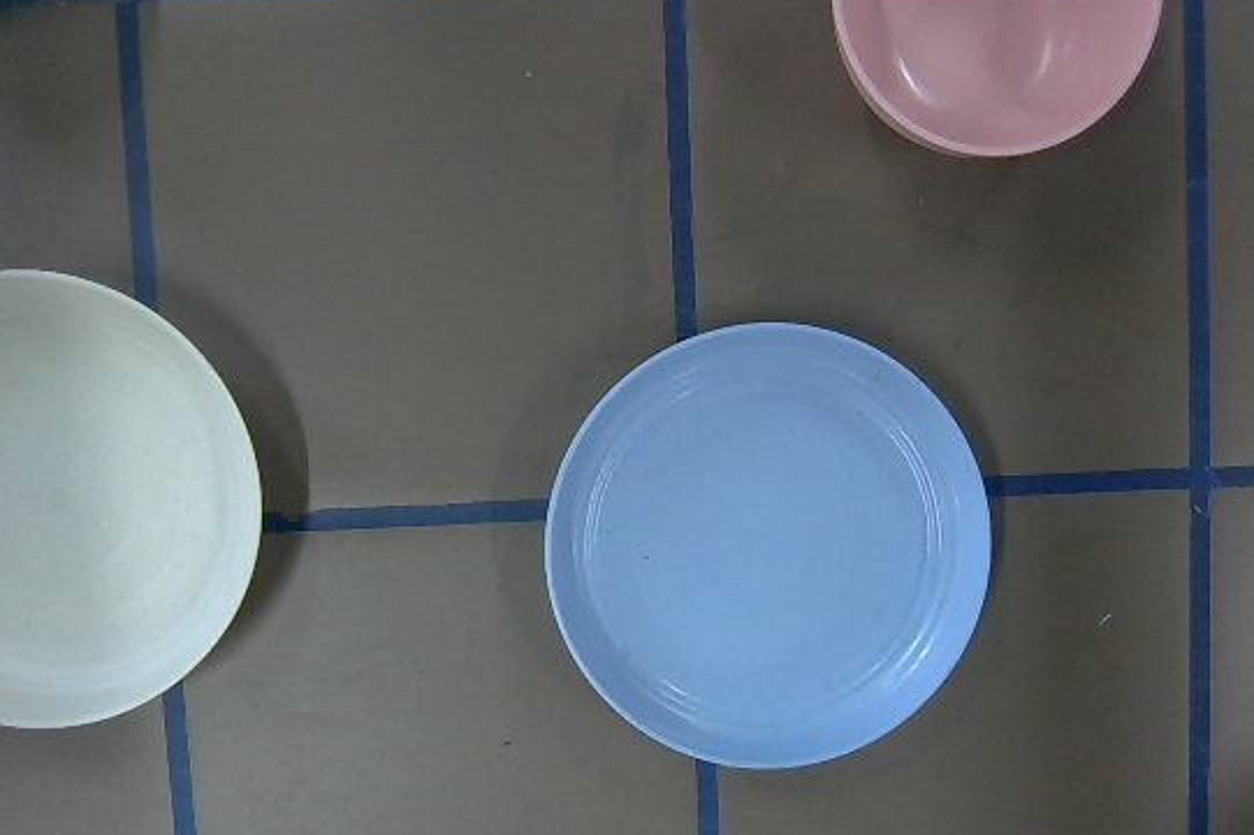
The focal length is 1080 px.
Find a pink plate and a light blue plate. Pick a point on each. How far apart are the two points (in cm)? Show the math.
Pink plate: pixel (997, 70), depth ~ 48.3 cm
Light blue plate: pixel (770, 516), depth ~ 49.9 cm
Offset in the image plane ~ 22.3 cm
Depth offset = 49.9 - 48.3 = 1.6 cm
Straight-line distance = sqrt(offset in the image plane**2 + depth offset**2) = sqrt(22.3**2 + 1.6**2) = 22.4 cm
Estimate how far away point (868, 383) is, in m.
0.48
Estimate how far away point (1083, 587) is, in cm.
51.1
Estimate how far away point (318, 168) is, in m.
0.48
